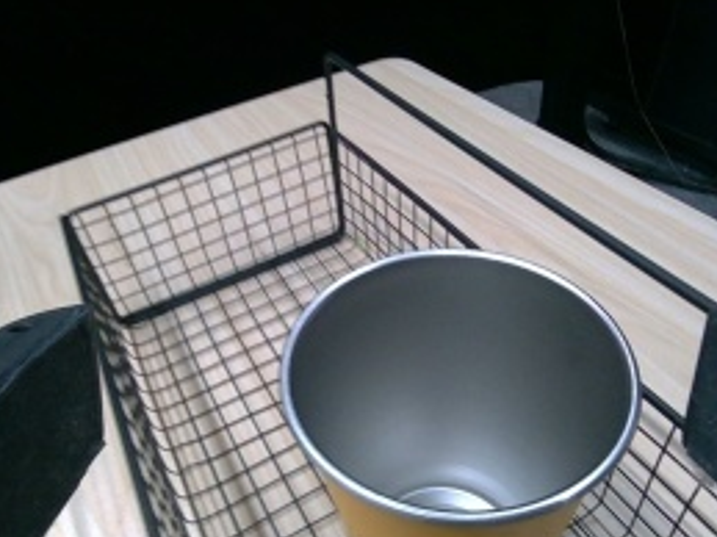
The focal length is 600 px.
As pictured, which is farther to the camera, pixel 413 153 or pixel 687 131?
pixel 687 131

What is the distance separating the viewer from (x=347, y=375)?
0.192 m

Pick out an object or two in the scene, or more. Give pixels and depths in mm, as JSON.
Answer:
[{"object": "cup", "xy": [458, 419], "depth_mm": 226}]

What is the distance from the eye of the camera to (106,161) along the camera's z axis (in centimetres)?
48.1

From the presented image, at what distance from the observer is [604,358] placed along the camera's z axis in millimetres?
157

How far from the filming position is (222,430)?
10.81 inches

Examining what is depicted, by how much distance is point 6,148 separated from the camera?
2.767 feet

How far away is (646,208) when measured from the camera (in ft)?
1.245

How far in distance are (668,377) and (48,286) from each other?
348 millimetres

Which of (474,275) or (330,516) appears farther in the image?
(330,516)

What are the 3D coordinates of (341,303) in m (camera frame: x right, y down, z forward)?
(-0.005, 0.010, 0.176)

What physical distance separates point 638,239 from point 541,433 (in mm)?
200

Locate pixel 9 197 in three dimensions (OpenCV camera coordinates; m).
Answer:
(-0.269, -0.054, 0.451)

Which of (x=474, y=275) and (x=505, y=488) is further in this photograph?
(x=505, y=488)

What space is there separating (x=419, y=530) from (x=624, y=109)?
1.633m

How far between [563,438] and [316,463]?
94 mm

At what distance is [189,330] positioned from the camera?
0.326m

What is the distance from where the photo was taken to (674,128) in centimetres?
148.5
